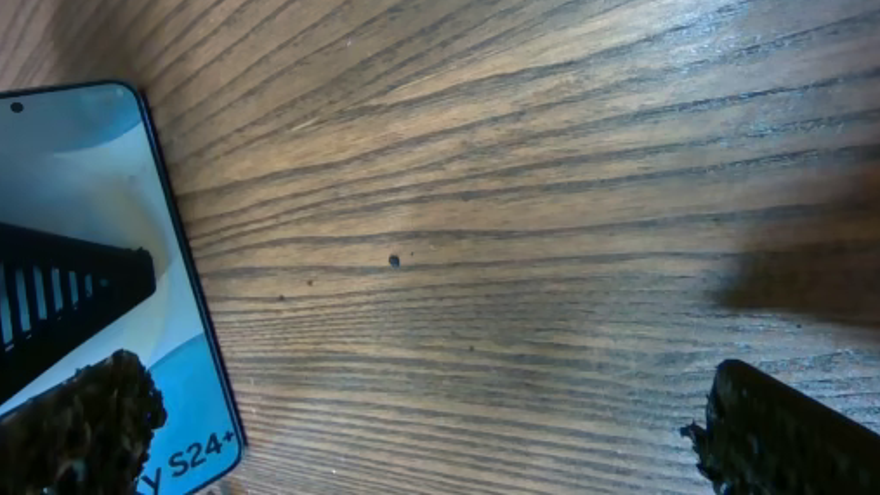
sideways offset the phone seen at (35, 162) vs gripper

Looks like 0.13 meters to the left.

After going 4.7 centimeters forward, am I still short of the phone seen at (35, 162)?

yes

